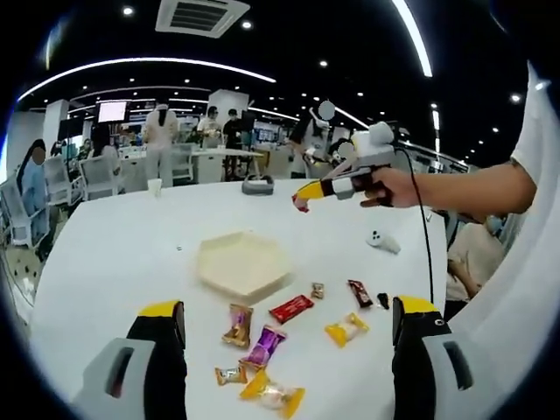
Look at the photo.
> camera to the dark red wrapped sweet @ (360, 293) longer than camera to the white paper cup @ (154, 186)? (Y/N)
N
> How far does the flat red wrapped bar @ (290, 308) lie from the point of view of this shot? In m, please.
Close to 0.303 m.
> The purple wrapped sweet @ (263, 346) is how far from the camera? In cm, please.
About 21.8 cm from the camera.
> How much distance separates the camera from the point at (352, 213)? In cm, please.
It's roughly 87.7 cm from the lens.
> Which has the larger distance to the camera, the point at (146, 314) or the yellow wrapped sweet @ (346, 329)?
My answer is the yellow wrapped sweet @ (346, 329).
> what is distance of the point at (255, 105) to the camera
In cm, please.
I'd say 524.3 cm.
